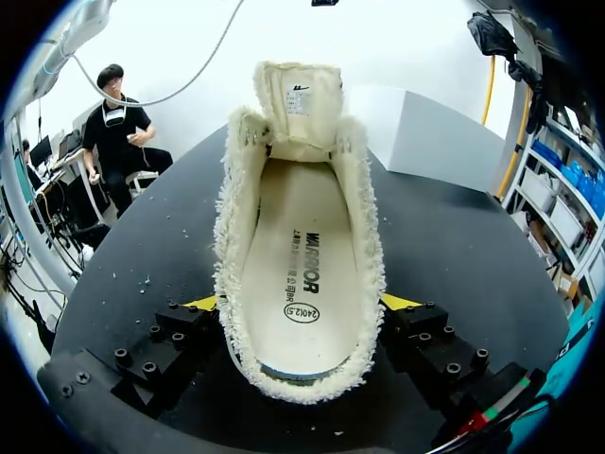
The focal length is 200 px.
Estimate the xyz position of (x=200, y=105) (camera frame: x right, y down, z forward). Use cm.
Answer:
(-81.6, -95.1, 124.7)

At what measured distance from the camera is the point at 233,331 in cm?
6.5

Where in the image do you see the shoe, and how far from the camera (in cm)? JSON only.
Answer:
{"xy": [298, 274], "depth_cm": 10.9}

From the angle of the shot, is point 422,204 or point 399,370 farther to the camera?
point 422,204

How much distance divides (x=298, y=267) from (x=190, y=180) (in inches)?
8.47

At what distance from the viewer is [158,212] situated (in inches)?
7.20

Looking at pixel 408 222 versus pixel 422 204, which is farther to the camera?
pixel 422 204

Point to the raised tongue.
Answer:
(298,99)

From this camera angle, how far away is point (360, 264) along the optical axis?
8.8cm

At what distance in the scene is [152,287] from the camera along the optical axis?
11.5 centimetres

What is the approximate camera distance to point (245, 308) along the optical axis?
0.087 meters

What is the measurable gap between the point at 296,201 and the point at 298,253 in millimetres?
44

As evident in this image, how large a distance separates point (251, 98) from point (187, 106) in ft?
1.870

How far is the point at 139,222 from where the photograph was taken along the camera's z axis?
0.548ft

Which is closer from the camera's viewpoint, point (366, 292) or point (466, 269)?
point (366, 292)

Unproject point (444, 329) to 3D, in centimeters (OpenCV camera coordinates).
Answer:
(5.8, 4.3, 5.7)

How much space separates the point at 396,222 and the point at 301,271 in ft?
0.448

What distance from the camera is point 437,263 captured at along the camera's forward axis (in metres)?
0.155

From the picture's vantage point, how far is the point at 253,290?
97mm
